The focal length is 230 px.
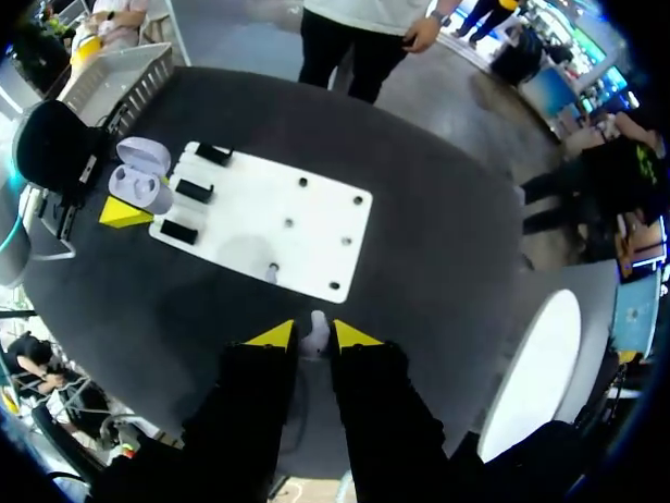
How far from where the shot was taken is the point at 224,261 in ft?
0.90

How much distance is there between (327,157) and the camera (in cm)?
32.2

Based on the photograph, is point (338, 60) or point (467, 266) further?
point (338, 60)

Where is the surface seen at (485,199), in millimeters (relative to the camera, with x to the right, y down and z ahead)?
(294, -96, 370)

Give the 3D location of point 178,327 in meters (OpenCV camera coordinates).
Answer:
(-0.215, 0.109, 0.255)

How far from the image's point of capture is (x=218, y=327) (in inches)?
10.52

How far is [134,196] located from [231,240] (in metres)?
0.18

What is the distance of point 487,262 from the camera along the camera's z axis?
35.5 centimetres

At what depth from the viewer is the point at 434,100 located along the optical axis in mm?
1285

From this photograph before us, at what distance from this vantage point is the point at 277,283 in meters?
0.28

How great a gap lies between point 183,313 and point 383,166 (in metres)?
0.37

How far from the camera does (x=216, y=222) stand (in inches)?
10.90

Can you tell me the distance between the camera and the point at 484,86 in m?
1.49

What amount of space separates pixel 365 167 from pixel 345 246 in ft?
0.42

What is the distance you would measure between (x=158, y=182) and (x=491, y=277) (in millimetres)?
476

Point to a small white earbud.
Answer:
(317, 330)

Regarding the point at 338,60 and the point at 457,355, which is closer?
the point at 457,355

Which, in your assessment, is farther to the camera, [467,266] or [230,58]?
[230,58]
